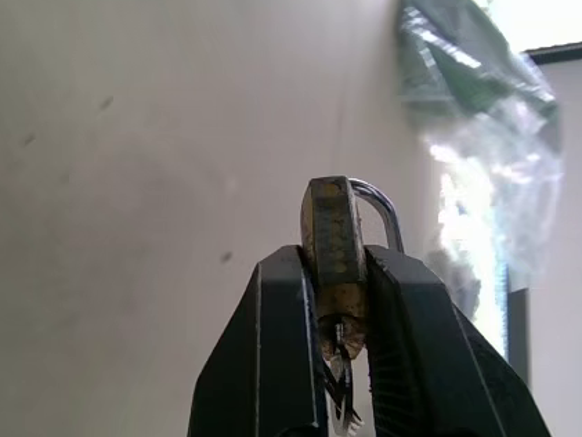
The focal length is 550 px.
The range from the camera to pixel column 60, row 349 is 12 cm.
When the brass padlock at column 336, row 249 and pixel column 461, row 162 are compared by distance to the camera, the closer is the brass padlock at column 336, row 249.
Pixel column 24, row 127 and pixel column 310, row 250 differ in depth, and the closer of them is pixel column 310, row 250.
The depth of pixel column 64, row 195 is 13 cm.
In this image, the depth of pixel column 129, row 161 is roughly 15 cm.
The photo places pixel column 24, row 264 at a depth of 11 cm.
